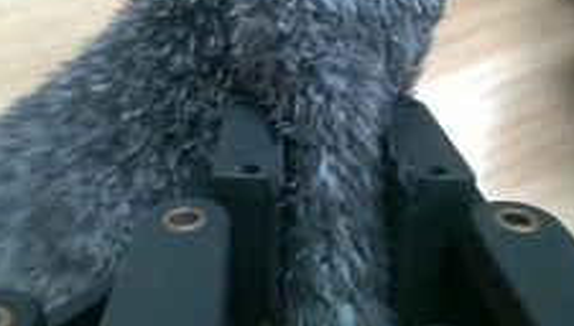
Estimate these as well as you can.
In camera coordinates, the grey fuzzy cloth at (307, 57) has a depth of 96 mm.
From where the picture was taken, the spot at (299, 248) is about 89 mm away.
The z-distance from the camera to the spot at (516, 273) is 64 mm.
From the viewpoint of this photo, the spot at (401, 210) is 86 mm away.
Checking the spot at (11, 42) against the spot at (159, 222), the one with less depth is the spot at (159, 222).
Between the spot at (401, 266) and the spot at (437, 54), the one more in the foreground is the spot at (401, 266).
